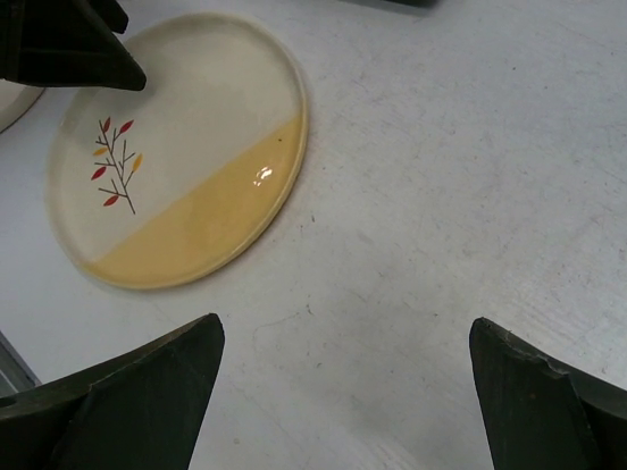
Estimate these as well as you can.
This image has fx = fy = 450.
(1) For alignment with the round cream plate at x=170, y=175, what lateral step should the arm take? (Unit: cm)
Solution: left by 13.2 cm
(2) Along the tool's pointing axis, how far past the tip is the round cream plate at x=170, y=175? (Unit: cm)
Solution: 17.4 cm
